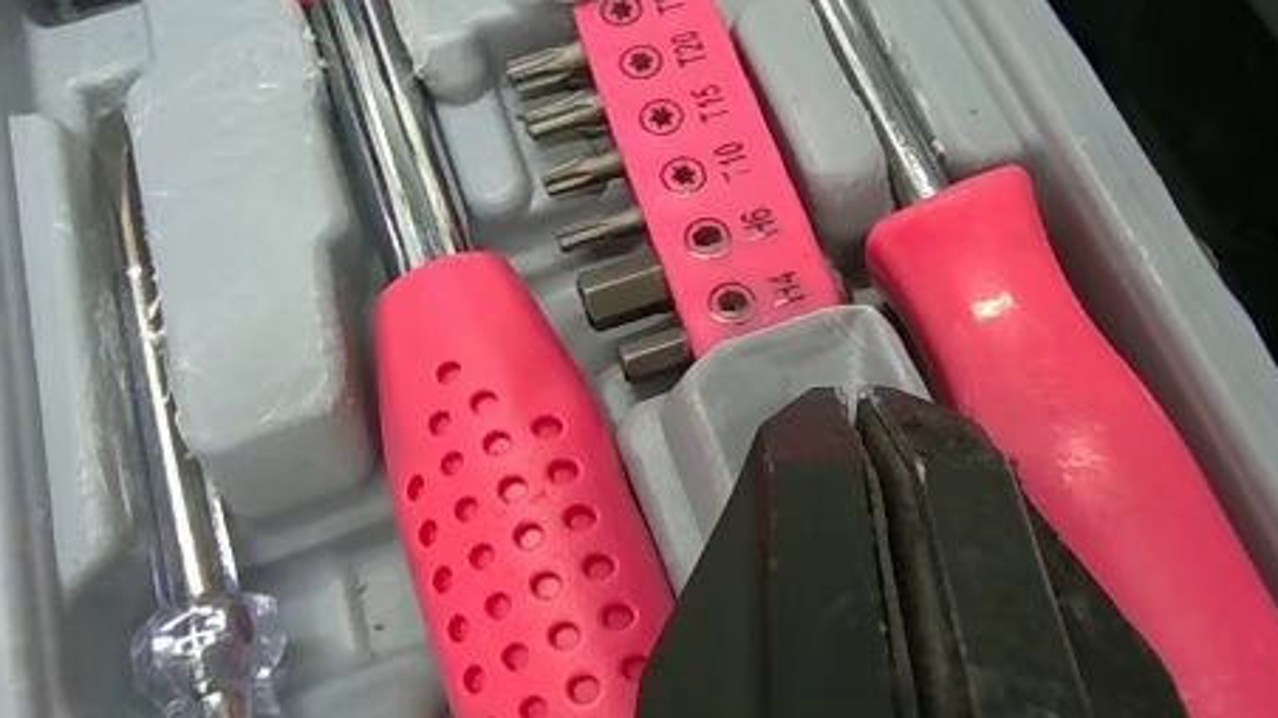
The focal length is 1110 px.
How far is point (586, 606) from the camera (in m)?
0.092
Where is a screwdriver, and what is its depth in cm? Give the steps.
Pixel: (965, 264)
Edge pixels: (952, 403), (1091, 322)
Span in the image = sqrt((1091 - 952)^2 + (403 - 322)^2) = 161 px
True span ≈ 1.5 cm
Depth = focal length * true span / span in the image = 1110 * 1.5 / 161 = 10.3 cm
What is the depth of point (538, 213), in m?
0.116
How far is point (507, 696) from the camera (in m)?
0.089
